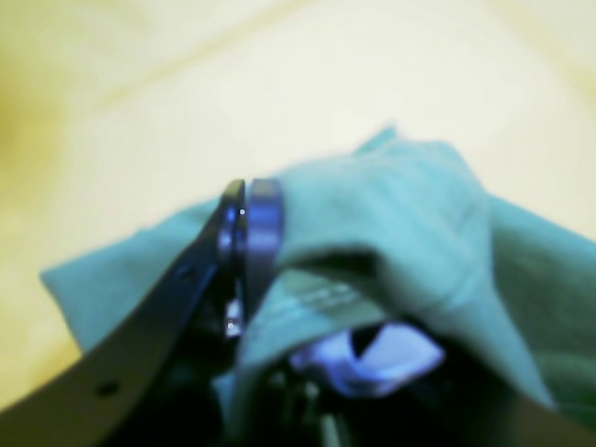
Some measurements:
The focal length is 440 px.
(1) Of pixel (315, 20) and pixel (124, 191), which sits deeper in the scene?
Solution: Pixel (315, 20)
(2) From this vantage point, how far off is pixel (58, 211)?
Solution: 0.211 m
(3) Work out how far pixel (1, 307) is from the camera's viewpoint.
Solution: 0.194 m
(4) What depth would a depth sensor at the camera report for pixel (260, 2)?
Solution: 0.259 m
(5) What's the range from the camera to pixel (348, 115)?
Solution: 0.241 m
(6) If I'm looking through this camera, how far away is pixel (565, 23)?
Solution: 0.275 m
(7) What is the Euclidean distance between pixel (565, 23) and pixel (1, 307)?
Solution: 0.345 m
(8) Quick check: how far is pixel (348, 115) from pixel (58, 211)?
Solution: 0.156 m
